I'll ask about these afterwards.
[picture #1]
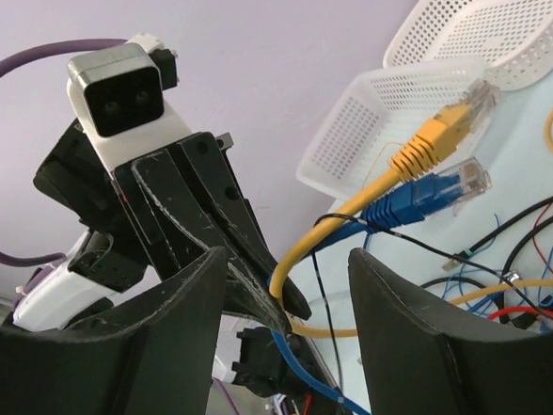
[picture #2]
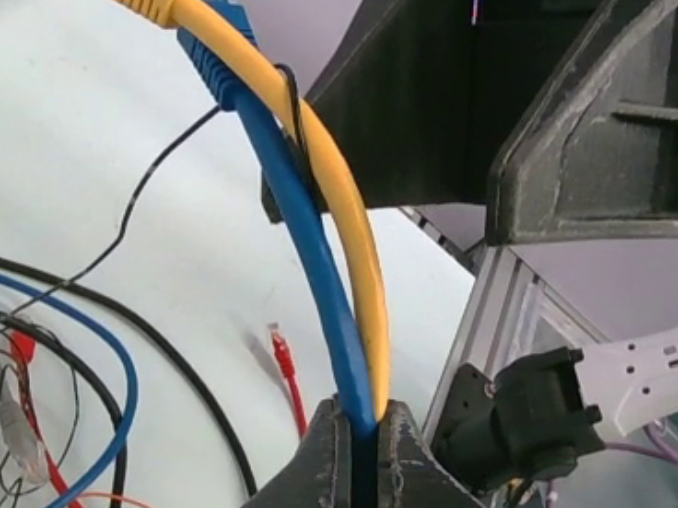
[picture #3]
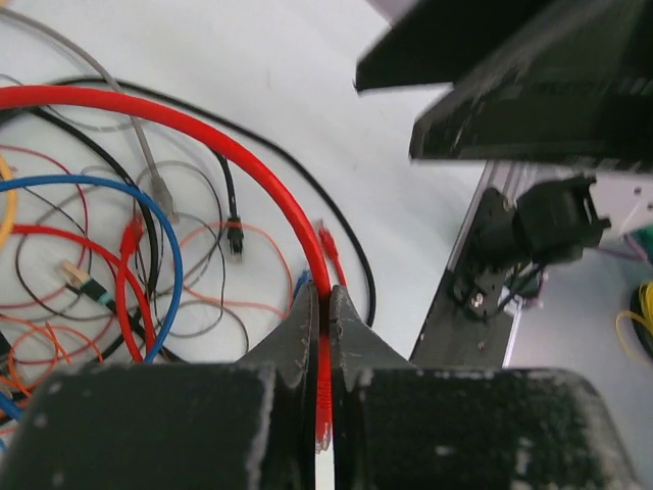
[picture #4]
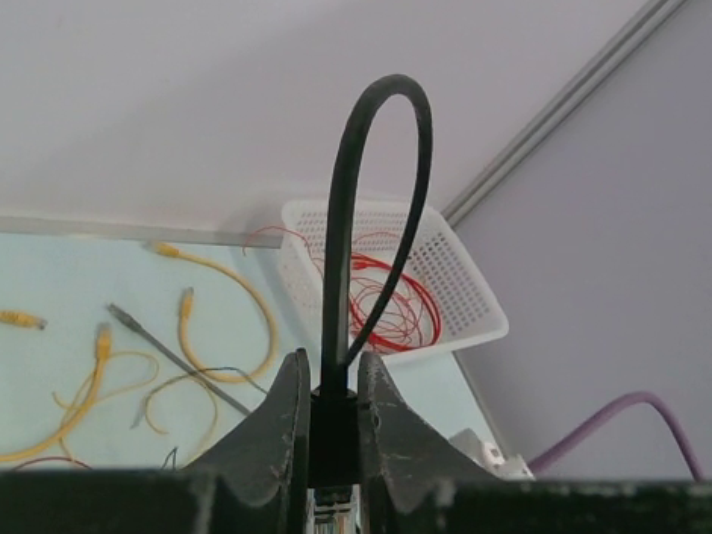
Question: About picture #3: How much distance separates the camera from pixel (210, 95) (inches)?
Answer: Approximately 16.1 inches.

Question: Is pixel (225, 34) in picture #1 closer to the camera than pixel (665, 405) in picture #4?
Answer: Yes.

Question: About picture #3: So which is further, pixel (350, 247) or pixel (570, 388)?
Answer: Pixel (350, 247).

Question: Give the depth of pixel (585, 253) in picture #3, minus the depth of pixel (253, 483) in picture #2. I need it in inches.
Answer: 6.1 inches.

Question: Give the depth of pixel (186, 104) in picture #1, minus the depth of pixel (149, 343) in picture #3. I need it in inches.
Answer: 16.3 inches.

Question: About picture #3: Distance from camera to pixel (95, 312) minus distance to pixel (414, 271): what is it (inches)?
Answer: Approximately -6.5 inches.

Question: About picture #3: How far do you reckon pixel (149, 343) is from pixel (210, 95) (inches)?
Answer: Approximately 10.1 inches.

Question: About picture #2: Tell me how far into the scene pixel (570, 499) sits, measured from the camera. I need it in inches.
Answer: Approximately 26.3 inches.

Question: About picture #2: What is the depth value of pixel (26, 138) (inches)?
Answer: Approximately 21.5 inches.

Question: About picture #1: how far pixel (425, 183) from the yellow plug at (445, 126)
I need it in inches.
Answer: Approximately 0.8 inches.

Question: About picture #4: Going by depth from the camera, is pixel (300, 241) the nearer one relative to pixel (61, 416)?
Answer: No.

